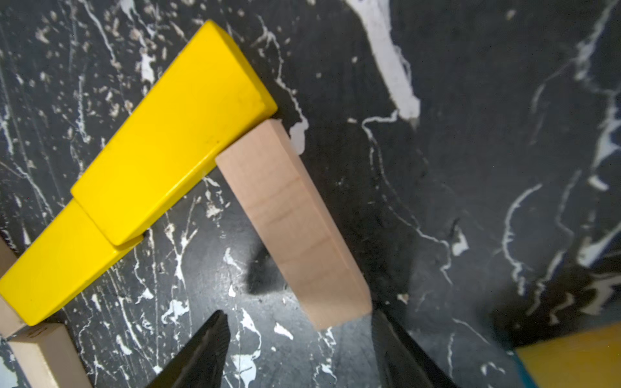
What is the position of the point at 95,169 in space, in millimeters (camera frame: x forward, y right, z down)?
(86, -82, -10)

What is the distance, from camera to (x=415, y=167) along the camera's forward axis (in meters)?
0.080

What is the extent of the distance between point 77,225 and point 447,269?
0.520ft

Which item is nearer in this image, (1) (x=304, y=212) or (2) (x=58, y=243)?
(1) (x=304, y=212)

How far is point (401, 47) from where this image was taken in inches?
2.81

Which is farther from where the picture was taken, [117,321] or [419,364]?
[117,321]

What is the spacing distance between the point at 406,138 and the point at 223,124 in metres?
0.064

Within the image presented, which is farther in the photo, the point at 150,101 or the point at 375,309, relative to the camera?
the point at 375,309

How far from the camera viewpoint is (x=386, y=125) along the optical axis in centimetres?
7.8

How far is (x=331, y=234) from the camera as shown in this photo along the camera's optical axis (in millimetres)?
73

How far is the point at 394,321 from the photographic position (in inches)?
3.39

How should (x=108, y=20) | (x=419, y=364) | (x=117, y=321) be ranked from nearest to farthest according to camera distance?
(x=419, y=364), (x=108, y=20), (x=117, y=321)

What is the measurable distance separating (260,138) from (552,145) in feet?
0.311

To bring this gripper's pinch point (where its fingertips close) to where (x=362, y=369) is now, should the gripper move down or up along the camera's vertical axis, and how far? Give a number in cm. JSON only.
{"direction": "down", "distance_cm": 2.9}

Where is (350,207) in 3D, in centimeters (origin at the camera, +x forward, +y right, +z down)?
(8.8, 2.0, 0.4)

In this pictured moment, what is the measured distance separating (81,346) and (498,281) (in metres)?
0.243

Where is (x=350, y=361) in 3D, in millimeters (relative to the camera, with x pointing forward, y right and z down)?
(107, 24, 76)

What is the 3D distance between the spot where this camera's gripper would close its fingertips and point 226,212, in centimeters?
5.6

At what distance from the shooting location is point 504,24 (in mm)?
65

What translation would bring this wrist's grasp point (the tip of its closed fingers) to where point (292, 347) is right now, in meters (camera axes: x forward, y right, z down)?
(0.017, -0.005, 0.022)

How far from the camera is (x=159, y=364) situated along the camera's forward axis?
13.7 centimetres

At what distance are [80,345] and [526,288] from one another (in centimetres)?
25.3

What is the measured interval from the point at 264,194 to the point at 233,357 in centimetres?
10.0

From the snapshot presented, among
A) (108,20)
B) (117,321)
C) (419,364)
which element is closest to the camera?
(419,364)

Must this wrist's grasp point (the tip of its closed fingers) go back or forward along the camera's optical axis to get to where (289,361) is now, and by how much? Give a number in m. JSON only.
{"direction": "forward", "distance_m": 0.020}

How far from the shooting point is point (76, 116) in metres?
0.101

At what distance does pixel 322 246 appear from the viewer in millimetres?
75
